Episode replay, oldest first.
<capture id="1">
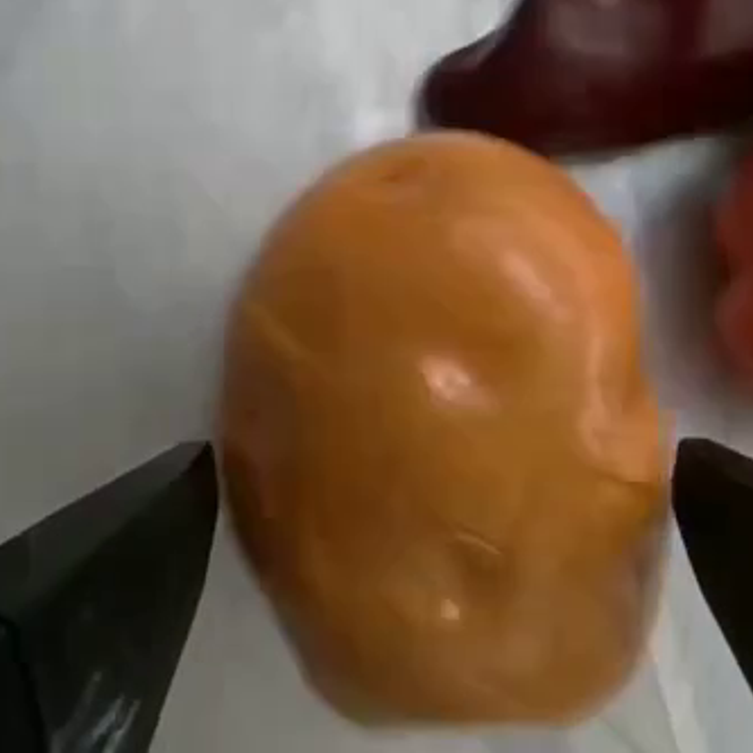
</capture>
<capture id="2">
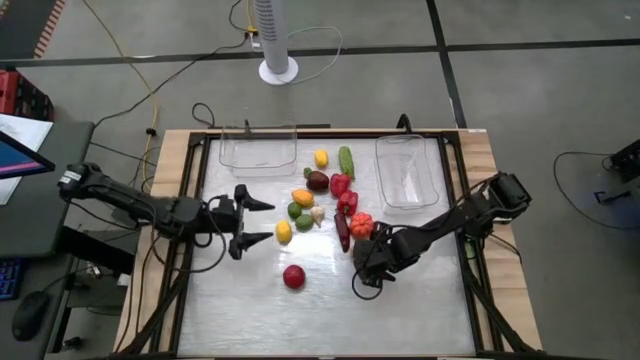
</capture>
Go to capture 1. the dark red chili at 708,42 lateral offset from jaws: 4.5 cm right
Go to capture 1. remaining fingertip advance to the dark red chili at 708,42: 3.8 cm
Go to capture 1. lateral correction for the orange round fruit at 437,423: 0.3 cm left
